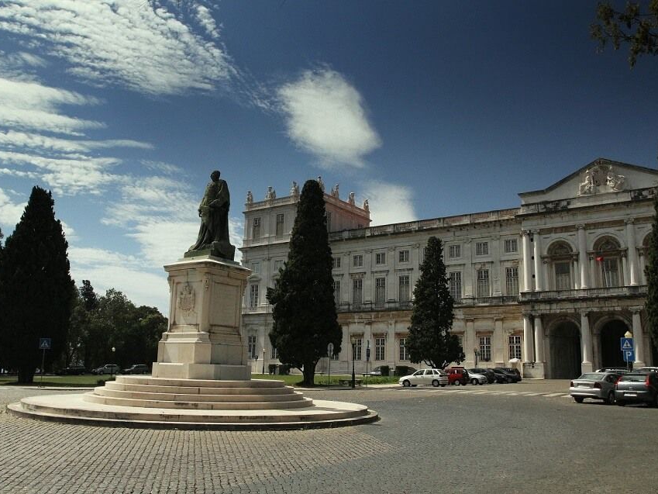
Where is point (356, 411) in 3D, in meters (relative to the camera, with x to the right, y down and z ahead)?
(0.73, 4.30, 15.86)

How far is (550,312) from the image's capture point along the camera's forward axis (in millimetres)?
54989

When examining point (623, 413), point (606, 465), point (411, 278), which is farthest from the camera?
point (411, 278)

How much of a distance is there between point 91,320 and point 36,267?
4177 cm

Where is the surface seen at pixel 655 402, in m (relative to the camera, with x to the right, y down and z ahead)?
(12.44, 5.94, 23.04)

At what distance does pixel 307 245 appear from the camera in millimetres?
45203

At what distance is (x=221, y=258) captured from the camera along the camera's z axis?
18.7 metres

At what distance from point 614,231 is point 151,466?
2140 inches

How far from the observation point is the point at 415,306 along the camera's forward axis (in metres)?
53.1

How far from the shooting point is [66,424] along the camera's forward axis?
1327cm

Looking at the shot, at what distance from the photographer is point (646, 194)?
174ft

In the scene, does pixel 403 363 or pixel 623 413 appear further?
pixel 403 363

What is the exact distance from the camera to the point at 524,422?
638 inches

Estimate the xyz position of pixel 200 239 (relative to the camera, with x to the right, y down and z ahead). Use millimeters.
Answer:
(-4108, -247, 19426)

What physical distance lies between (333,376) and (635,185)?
109ft

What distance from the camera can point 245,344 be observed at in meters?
19.0

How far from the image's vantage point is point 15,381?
41148 millimetres

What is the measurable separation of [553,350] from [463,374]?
17.1m

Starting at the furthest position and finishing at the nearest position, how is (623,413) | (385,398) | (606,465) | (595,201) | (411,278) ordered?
(411,278) → (595,201) → (385,398) → (623,413) → (606,465)

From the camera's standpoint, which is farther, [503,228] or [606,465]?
[503,228]

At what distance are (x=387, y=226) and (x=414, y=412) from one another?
51.3 meters

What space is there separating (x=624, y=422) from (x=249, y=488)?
1311 centimetres

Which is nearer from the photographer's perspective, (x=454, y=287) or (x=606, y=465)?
(x=606, y=465)
